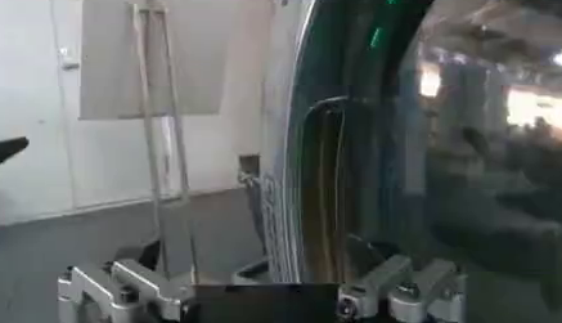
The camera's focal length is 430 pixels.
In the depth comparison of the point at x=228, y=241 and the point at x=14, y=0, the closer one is the point at x=228, y=241.
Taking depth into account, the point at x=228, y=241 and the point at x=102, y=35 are 1.33 m apart.
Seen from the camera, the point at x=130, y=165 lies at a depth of 3.20 m.
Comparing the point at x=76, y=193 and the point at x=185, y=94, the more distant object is the point at x=76, y=193.
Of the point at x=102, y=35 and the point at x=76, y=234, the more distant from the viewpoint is the point at x=76, y=234.
